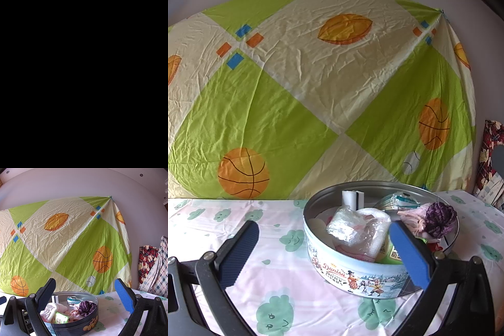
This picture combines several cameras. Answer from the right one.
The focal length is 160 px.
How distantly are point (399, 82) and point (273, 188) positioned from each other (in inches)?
17.14

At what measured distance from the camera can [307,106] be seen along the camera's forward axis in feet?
1.072

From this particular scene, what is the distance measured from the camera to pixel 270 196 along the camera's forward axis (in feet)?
1.304

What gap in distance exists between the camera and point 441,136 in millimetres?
414

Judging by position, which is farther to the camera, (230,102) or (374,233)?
(230,102)

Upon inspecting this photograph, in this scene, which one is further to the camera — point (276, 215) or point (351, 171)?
point (351, 171)

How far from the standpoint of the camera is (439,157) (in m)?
0.429

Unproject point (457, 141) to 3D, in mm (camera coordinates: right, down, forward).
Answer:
(415, -97, 415)

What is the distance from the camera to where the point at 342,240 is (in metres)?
0.190

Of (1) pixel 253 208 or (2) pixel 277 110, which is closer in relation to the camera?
(2) pixel 277 110

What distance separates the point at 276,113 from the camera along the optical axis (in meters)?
0.316

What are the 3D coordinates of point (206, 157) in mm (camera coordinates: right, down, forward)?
(-333, -34, 307)

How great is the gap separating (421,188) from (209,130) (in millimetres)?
632

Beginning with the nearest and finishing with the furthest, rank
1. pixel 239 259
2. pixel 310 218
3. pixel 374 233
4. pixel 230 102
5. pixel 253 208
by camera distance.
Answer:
pixel 239 259
pixel 374 233
pixel 310 218
pixel 230 102
pixel 253 208

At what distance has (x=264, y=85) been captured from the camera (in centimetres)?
29.4

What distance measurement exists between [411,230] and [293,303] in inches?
7.63

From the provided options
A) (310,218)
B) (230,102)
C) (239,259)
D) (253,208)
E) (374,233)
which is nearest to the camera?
(239,259)

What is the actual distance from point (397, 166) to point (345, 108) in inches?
8.36

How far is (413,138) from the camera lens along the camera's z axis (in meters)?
0.409

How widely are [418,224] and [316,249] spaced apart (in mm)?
159

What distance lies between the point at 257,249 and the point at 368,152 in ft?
1.109

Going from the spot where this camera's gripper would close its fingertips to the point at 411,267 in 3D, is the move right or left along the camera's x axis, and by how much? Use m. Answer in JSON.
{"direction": "right", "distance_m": 0.056}

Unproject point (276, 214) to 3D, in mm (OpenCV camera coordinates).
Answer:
(-138, 108, 342)

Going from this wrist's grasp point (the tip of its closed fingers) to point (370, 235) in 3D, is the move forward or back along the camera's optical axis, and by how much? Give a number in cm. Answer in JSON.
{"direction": "forward", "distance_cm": 5.9}

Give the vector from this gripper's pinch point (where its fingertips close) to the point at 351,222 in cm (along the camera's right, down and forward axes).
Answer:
(3.2, 3.1, 7.3)

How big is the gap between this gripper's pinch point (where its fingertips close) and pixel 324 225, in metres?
0.127

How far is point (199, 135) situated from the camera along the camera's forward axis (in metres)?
0.288
